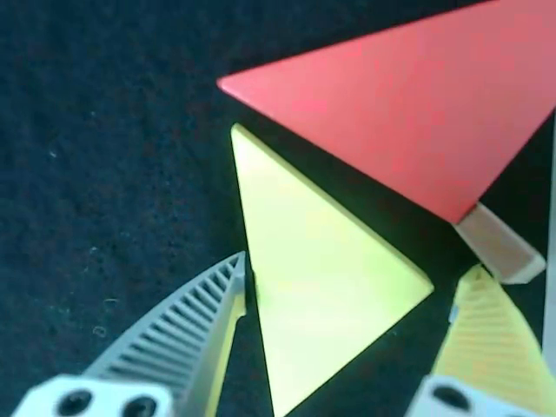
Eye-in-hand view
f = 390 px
From where the picture was taken, the yellow triangle located at x=321, y=278 is about 4.4 inches away.
The red triangle located at x=417, y=114 appears at a camera distance of 3.5 inches.
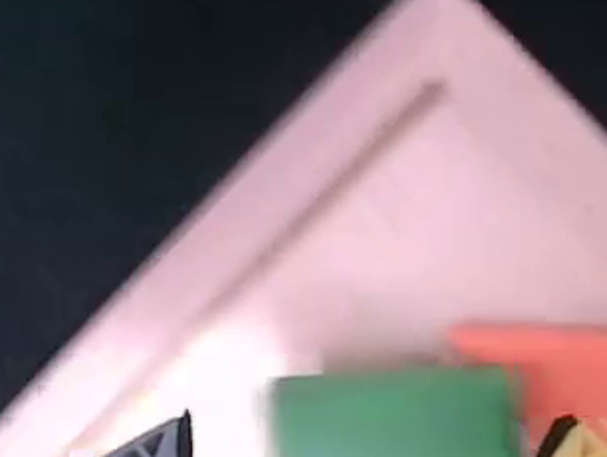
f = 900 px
From where the picture was taken, the square wooden tray located at x=419, y=203 is about 5.5 inches away.
The spot at x=429, y=6 appears at a camera distance of 5.3 inches.
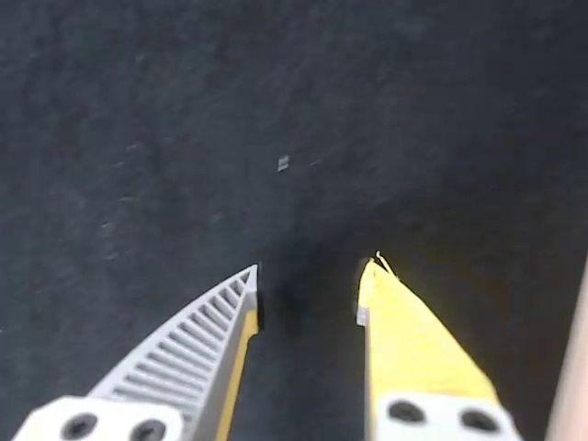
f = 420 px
From where the picture was taken, the black cloth counter located at x=277, y=110 is about 5.2 inches away.
The spot at x=377, y=413 appears at a camera distance of 2.8 inches.
